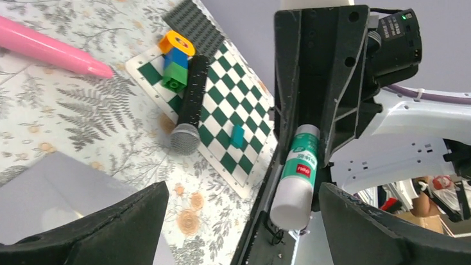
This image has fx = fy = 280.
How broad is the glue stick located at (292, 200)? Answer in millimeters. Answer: 18mm
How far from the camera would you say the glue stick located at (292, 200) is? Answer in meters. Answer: 0.14m
